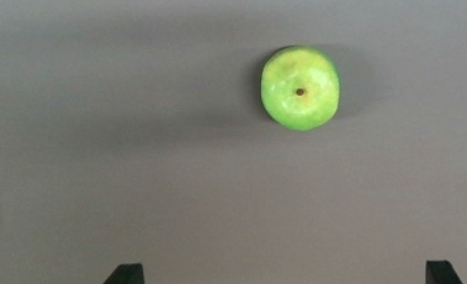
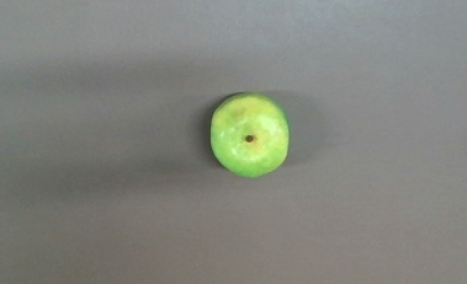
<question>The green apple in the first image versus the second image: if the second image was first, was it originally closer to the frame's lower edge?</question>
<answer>Yes</answer>
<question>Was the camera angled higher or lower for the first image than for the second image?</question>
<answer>Lower</answer>
